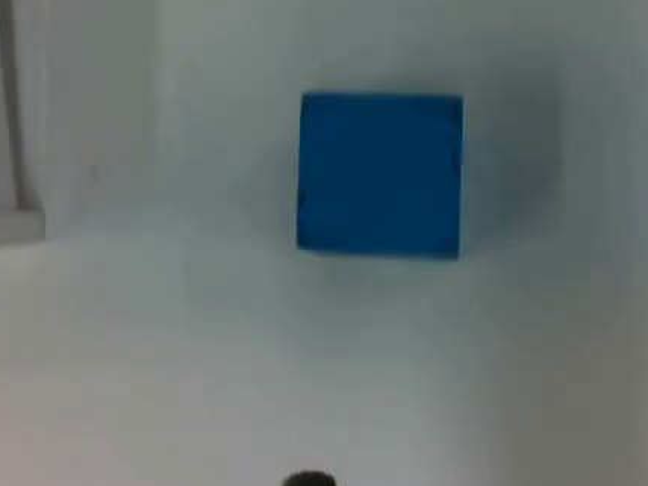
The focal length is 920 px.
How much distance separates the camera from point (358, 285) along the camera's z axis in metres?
0.33

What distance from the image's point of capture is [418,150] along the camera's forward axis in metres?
0.28

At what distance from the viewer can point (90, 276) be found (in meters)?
0.34

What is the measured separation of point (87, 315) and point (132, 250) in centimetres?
2.9

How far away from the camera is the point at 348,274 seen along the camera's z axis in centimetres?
32.9

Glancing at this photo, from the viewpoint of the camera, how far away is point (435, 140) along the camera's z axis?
27.8cm

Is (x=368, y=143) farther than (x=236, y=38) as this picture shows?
No

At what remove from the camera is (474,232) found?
0.32m

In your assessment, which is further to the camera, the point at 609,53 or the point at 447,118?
the point at 609,53

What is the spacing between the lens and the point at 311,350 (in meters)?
0.33

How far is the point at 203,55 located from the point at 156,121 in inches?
1.17

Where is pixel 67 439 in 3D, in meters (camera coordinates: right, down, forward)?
(-0.093, 0.072, 0.339)

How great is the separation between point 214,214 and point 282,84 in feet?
0.17

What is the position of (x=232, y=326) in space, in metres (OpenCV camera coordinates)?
(-0.033, 0.030, 0.334)

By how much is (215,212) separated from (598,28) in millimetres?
151

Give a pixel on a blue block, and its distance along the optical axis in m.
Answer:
[380,174], 0.279 m

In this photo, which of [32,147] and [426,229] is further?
[32,147]

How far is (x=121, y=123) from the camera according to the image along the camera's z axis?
13.68 inches
